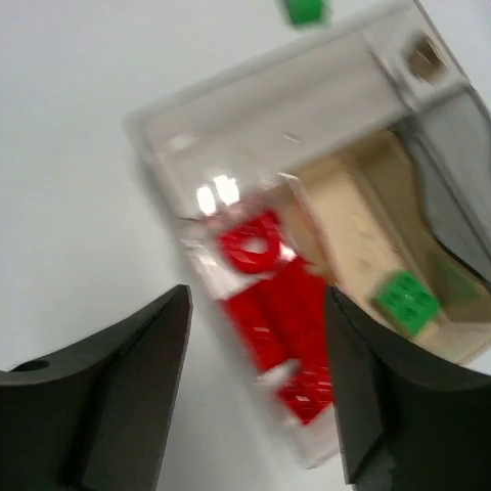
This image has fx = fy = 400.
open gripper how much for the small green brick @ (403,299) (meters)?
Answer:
About 0.043 meters, judging by the image.
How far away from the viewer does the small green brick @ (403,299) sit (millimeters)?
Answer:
Somewhere near 294 millimeters.
